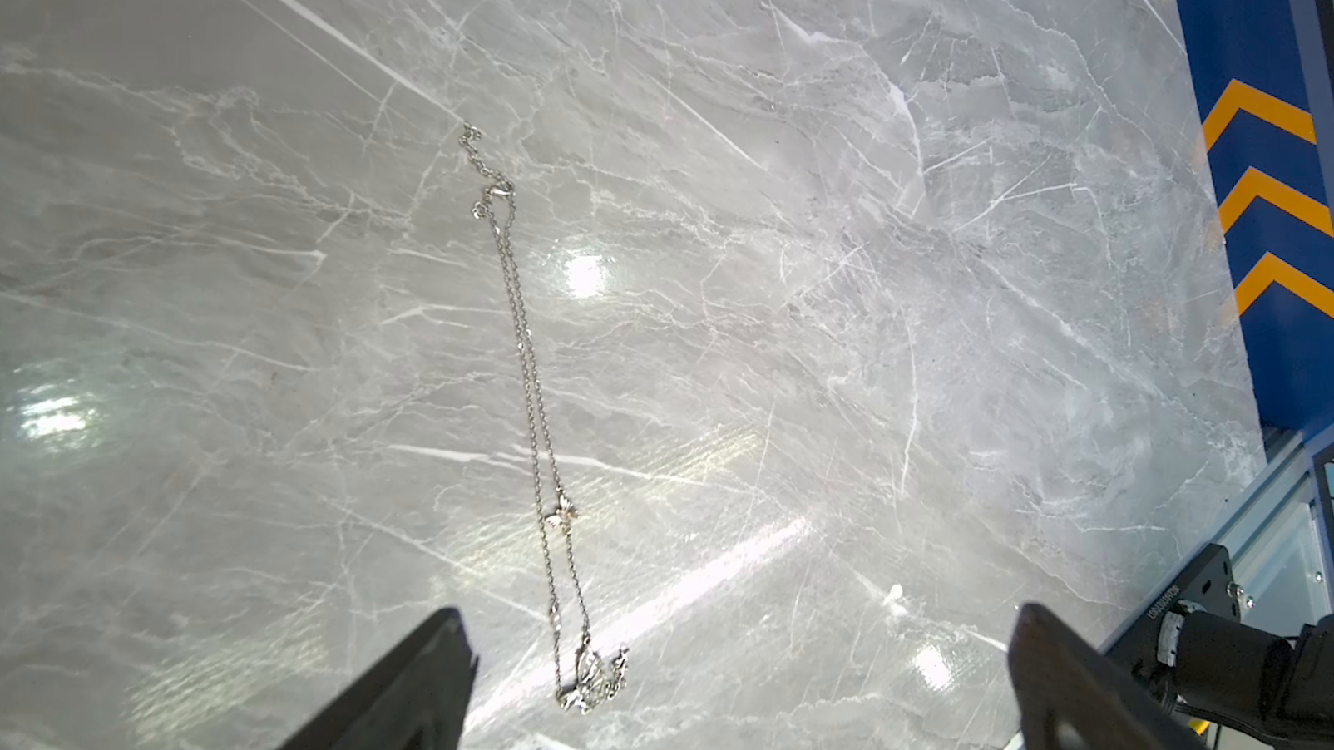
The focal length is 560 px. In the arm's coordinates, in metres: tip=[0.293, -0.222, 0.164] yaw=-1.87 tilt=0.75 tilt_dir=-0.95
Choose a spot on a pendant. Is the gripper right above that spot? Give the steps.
Pendant: pixel (597, 677)
Spot straight below the gripper: (564, 491)
Gap right in the picture ≈ 0.015 m
Gap up in the picture ≈ -0.070 m
Picture right, in the arm's axes = (cos(yaw), sin(yaw)) = (cos(-1.87), sin(-1.87)) = (-0.295, -0.956)
Picture up, in the arm's axes = (-sin(yaw), cos(yaw)) = (0.956, -0.295)
Move = gap right * picture right + gap up * picture up = 0.015 * (-0.295, -0.956) + (-0.070) * (0.956, -0.295) = (-0.071, 0.006) m
Target = tip + move = (0.293, -0.222) + (-0.071, 0.006) = (0.222, -0.216) m
Length of the move = sqrt((-0.071)^2 + 0.006^2) = 0.071 m
Lined up (within 0.02 m)? 0.071 >= 0.02, so no
